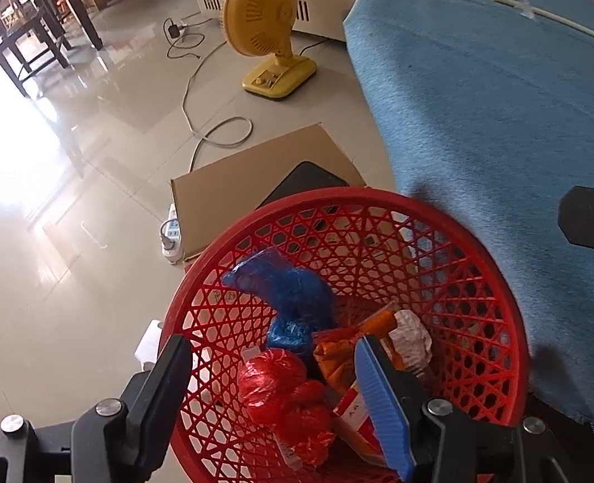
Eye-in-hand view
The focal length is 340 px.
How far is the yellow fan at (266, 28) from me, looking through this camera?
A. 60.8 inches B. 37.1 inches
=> B.
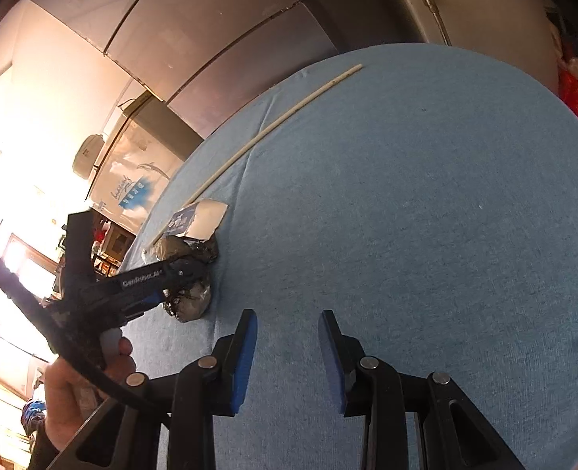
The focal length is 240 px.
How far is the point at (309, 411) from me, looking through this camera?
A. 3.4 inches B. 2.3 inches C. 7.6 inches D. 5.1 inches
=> D.
